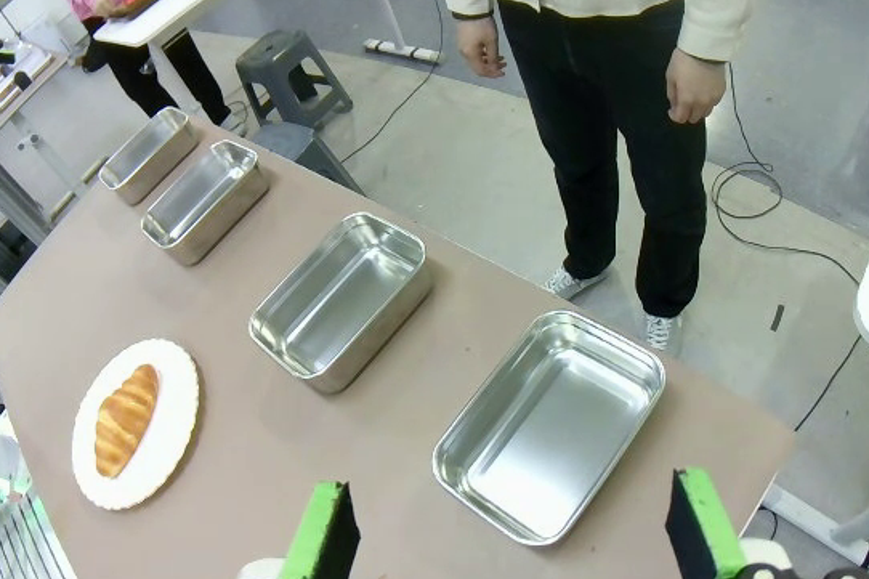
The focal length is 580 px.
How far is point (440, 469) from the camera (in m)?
0.456
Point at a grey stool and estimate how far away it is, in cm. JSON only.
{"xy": [273, 63], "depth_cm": 193.3}
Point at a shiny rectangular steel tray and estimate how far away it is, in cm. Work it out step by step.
Pixel: (539, 438)
Opposite edges: (483, 515), (615, 333)
Span in the image = √((615 - 483)² + (515 - 333)²) = 225 px
Real span ≈ 19.0 cm
Depth = focal length · real span / span in the image = 580 · 19.0 / 225 = 49.0 cm
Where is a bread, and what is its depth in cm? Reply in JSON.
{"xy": [125, 411], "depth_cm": 58.5}
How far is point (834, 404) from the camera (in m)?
1.297
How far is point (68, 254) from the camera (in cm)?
84.5
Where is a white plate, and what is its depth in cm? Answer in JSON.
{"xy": [169, 432], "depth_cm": 58.3}
